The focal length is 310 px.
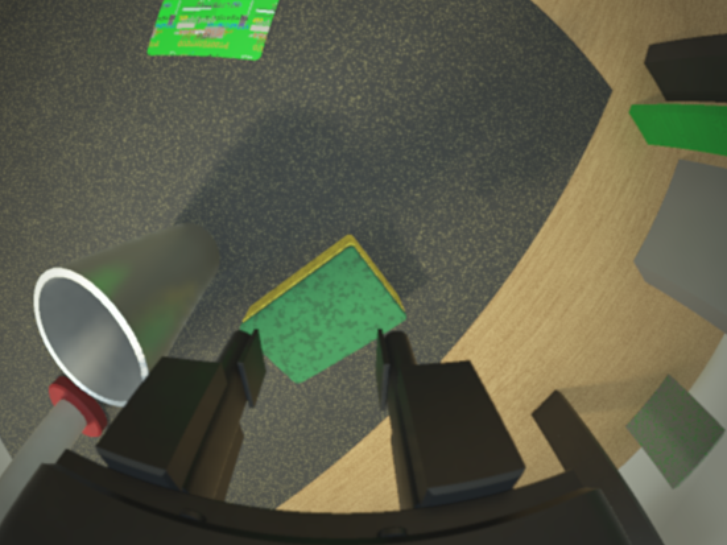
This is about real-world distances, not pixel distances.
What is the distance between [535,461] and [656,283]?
1.44 m

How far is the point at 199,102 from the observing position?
0.15 m

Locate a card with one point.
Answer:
[214,21]

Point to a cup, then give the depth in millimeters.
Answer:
[139, 298], 92 millimeters

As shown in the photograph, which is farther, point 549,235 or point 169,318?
point 549,235

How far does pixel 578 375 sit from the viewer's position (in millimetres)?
1350

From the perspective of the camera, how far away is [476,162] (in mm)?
180

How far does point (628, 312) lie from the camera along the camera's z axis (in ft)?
4.05

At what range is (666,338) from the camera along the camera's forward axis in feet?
4.63

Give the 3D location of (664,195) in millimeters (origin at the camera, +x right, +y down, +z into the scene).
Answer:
(1567, -359, 1001)

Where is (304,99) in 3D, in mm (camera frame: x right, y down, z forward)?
(-34, -102, 158)

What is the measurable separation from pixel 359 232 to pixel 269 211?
5.8cm

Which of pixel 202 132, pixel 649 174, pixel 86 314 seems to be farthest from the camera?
pixel 649 174

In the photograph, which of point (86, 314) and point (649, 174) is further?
point (649, 174)

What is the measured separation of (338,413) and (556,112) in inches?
11.75

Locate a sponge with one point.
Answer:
(325,312)

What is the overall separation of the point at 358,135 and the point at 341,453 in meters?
0.29

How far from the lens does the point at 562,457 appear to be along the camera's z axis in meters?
1.08

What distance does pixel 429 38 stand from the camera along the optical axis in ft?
0.48

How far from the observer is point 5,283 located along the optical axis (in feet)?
0.57
